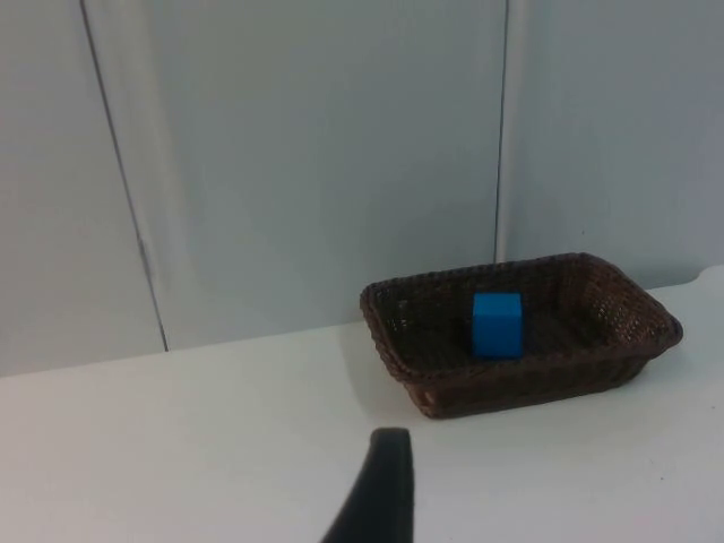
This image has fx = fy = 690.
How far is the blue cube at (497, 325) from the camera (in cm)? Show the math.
True span ≈ 4.8 cm
Endpoints: (473, 325), (522, 325)
Span in the image = 522 - 473 = 49 px
Distance from the camera = focal length * true span / span in the image = 690 * 4.8 / 49 = 67.6 cm
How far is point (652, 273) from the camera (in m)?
0.895
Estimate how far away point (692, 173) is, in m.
0.832
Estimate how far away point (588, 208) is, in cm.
82.6
